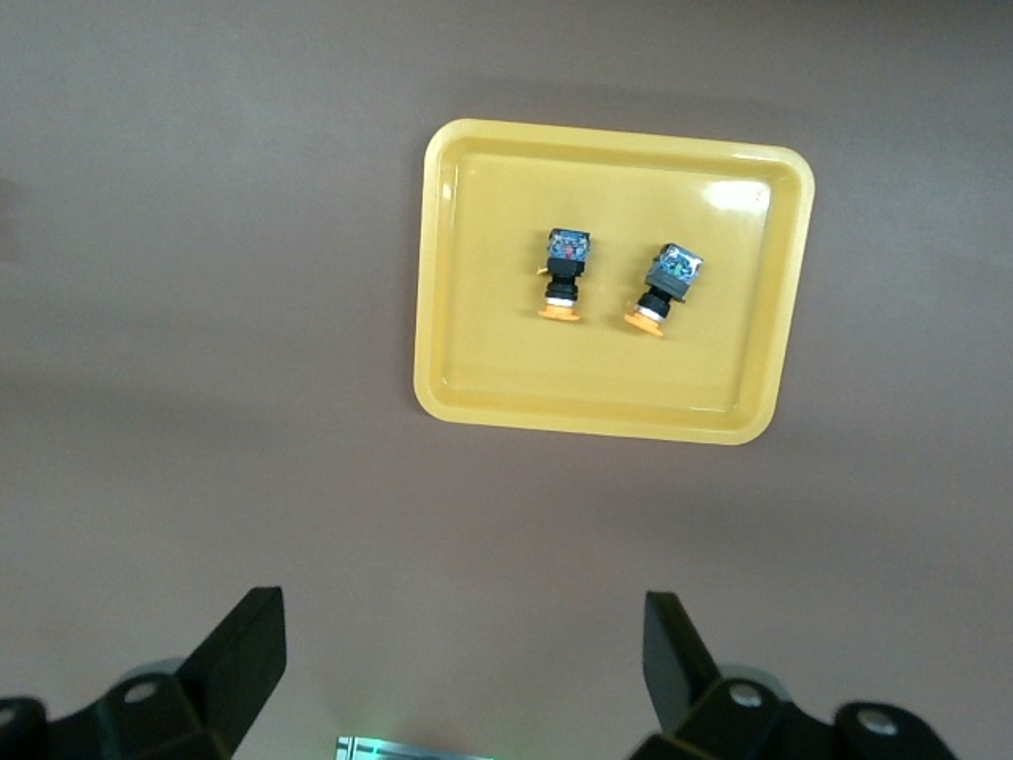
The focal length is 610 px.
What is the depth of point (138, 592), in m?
0.645
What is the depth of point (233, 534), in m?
0.629
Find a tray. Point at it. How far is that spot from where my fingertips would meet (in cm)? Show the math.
Where the fingertips would meet: pixel (470, 605), depth ≈ 16.4 cm
Tray: pixel (436, 285), depth ≈ 55.5 cm
Ahead = object depth − fingertip depth = 55.5 − 16.4 = 39.1 cm
Right of the fingertips ≈ -5.7 cm
Down from the fingertips ≈ -14.7 cm
Straight-line distance = √(ahead² + right² + down²) = √(39.1² + (-5.7)² + (-14.7)²) = 42.2 cm
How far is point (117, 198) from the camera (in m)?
0.555
